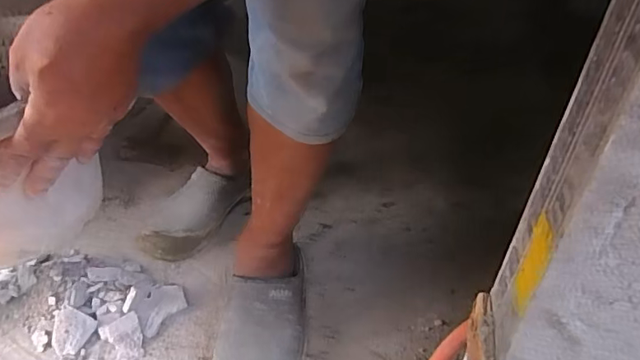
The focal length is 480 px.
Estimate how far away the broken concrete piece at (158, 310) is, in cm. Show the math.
Opposite edges: (128, 306), (187, 306)
Real size ≈ 7.5 cm
Apparent size = 187 - 128 = 59 px
Distance = focal length · real size / apparent size = 480 · 7.5 / 59 = 61.0 cm
